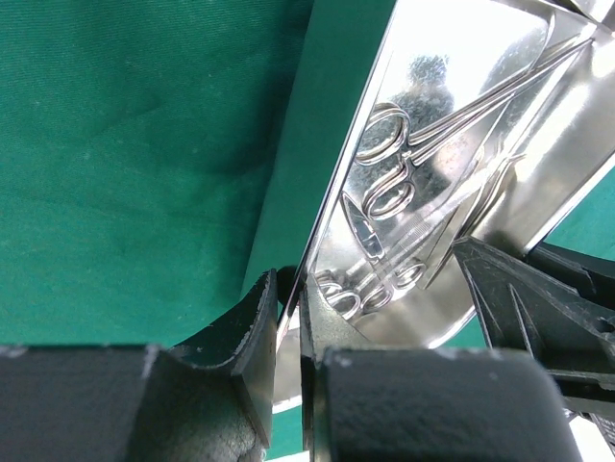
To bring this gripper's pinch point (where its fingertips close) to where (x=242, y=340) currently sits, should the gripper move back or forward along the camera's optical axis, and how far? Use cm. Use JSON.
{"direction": "back", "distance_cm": 6.9}

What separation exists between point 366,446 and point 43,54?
155 millimetres

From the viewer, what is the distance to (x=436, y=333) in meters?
0.239

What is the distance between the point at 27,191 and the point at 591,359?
0.265m

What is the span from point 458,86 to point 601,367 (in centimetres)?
14.9

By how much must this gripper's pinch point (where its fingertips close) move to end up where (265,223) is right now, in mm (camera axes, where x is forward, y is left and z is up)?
(26, 13, 22)

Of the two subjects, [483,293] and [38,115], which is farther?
[483,293]

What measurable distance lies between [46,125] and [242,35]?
8.1 cm

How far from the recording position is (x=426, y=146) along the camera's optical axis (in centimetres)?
18.7

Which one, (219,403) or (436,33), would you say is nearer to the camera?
(219,403)

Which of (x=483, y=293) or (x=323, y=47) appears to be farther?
(x=483, y=293)

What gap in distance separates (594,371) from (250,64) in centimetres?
21.2

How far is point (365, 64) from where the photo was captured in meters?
0.103

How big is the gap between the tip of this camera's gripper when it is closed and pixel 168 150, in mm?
77

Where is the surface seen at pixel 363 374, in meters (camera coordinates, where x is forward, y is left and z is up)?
(0.032, -0.005, -0.012)

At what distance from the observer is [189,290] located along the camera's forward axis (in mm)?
213

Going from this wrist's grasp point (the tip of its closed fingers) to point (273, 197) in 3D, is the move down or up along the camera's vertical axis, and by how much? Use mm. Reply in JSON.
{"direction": "up", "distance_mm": 34}

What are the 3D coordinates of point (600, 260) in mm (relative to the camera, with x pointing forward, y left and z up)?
(211, -166, -14)

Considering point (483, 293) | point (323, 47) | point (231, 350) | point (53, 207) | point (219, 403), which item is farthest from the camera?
point (483, 293)

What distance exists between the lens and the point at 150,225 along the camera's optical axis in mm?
180

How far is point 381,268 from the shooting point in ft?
0.722

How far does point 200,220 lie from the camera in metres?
0.188

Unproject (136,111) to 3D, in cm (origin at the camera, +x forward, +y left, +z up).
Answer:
(14.7, 6.6, 4.9)

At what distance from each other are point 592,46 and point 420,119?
0.086 m

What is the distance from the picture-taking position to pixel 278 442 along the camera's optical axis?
3.83 inches

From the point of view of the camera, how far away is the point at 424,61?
0.165m

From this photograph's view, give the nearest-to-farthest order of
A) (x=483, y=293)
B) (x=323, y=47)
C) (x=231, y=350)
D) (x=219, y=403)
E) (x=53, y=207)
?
(x=219, y=403) → (x=231, y=350) → (x=323, y=47) → (x=53, y=207) → (x=483, y=293)
